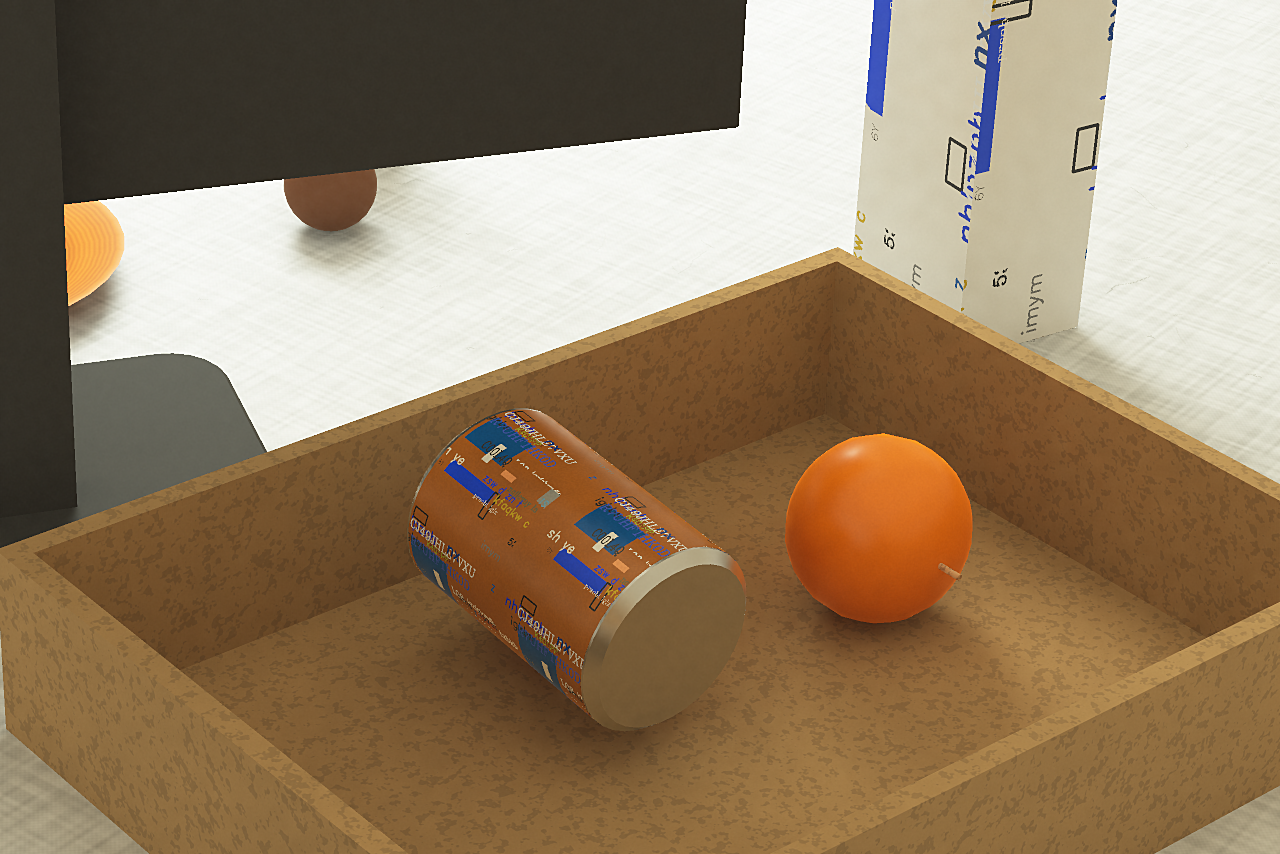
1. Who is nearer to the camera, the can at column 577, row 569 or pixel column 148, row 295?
can at column 577, row 569
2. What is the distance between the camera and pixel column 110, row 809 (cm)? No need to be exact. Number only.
116
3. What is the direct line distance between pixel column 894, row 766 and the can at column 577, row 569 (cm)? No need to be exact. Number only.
14
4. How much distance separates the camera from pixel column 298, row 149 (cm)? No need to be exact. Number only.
131
